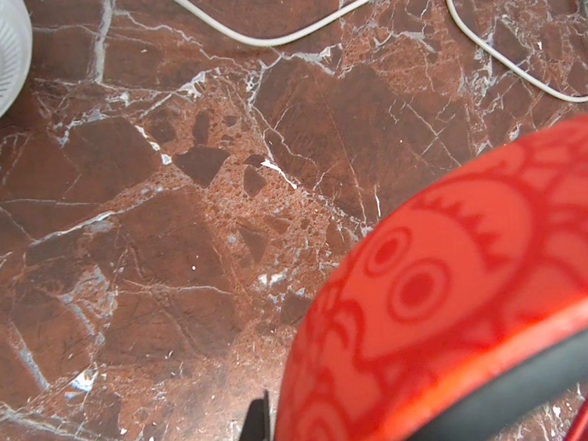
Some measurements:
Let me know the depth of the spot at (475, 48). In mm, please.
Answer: 296 mm.
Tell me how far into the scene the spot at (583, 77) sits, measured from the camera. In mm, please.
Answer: 333 mm.
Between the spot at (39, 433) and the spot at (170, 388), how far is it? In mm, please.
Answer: 65 mm.
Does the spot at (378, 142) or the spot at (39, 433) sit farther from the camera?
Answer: The spot at (378, 142).
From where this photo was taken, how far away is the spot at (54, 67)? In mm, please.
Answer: 198 mm.
